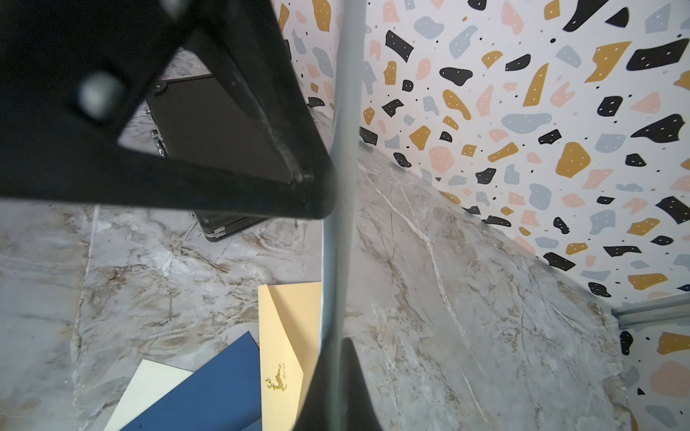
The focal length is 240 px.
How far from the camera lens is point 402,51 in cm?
42.4

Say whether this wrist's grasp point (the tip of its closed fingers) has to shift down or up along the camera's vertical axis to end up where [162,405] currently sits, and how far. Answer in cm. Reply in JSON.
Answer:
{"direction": "down", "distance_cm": 15.0}

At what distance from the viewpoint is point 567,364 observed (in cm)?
41.9

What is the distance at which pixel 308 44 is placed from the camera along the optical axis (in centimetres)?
50.4

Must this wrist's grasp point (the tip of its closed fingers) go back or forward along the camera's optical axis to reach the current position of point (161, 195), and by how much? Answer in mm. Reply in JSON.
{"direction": "back", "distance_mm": 50}

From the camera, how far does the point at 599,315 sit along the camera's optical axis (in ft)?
1.601

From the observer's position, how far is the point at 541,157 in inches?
16.55

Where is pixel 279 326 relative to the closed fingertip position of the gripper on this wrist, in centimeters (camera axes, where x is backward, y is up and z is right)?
(-21.1, -8.3, -7.8)

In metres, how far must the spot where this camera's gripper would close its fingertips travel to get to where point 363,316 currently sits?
0.299

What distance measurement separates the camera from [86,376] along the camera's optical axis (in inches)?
10.70

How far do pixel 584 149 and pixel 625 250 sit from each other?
21.4 cm

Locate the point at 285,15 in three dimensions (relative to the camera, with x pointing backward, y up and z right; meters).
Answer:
(-0.490, 0.375, -0.111)

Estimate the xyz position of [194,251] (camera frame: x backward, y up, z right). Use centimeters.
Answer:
(-36.3, -5.3, -21.9)

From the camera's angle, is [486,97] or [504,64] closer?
[504,64]

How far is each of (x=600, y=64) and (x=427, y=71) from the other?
0.732 ft

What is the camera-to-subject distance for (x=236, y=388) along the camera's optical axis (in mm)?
296

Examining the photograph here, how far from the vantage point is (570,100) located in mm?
355

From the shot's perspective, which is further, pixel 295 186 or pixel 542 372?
pixel 542 372

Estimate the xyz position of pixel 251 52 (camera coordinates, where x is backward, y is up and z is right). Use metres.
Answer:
(-0.057, 0.035, -0.021)

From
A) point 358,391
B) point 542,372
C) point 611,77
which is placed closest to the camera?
point 358,391

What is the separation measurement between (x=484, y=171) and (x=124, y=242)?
0.629 m

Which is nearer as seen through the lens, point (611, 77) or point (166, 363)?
point (166, 363)

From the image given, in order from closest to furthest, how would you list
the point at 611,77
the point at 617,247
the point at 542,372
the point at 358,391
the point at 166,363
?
1. the point at 358,391
2. the point at 166,363
3. the point at 611,77
4. the point at 542,372
5. the point at 617,247

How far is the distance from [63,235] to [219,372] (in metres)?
0.280

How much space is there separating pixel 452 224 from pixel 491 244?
92 millimetres

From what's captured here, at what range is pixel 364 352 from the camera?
352mm

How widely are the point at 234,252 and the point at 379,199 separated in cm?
28.8
